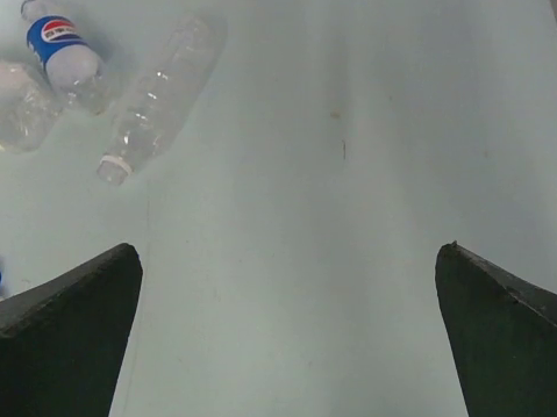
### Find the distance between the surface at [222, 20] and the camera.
Roughly 0.633 m

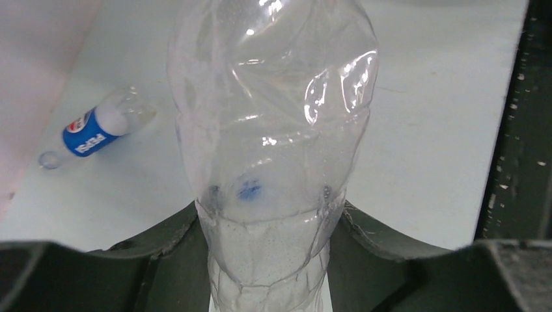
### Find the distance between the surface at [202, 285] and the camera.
Roughly 0.100 m

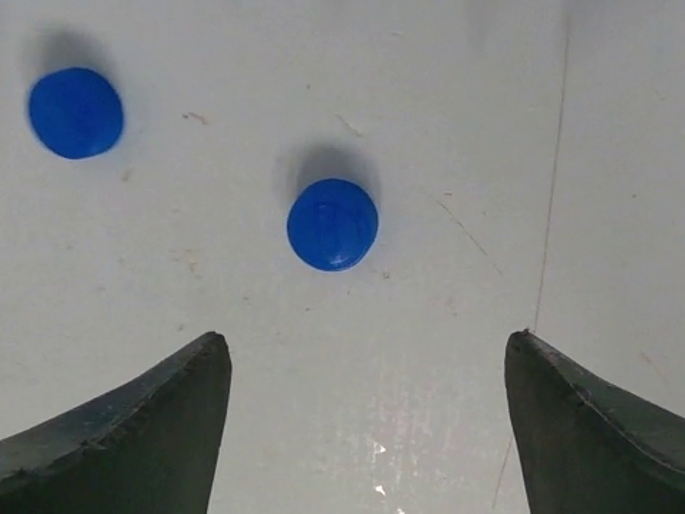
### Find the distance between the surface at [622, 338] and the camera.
Roughly 0.212 m

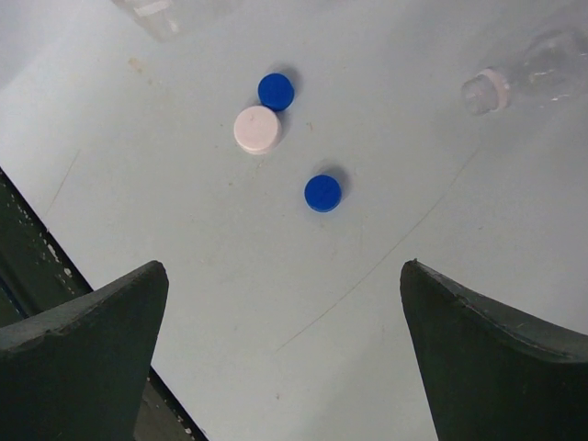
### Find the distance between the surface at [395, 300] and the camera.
Roughly 0.321 m

